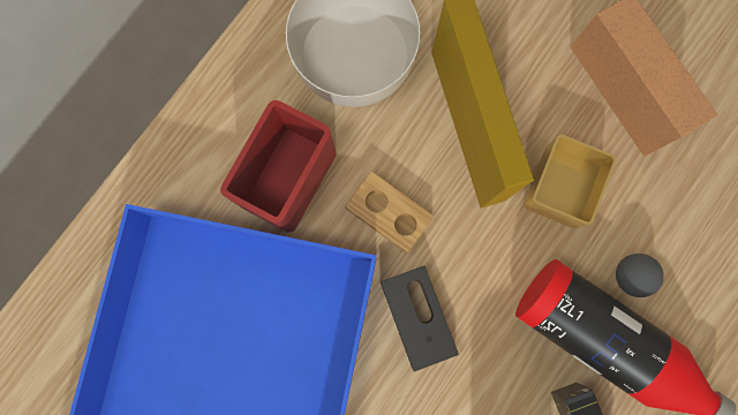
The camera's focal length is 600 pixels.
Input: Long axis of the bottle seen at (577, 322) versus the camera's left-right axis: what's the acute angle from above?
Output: approx. 35°
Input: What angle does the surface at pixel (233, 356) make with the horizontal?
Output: approx. 0°
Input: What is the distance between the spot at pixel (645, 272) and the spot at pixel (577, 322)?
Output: approx. 8.3 centimeters
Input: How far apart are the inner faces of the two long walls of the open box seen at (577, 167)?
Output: approx. 5.2 centimeters
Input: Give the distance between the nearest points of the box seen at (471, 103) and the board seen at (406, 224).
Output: approx. 4.7 centimeters
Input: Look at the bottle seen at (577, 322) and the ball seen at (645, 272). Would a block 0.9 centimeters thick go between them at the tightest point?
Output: yes
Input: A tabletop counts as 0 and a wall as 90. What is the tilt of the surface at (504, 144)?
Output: approx. 0°
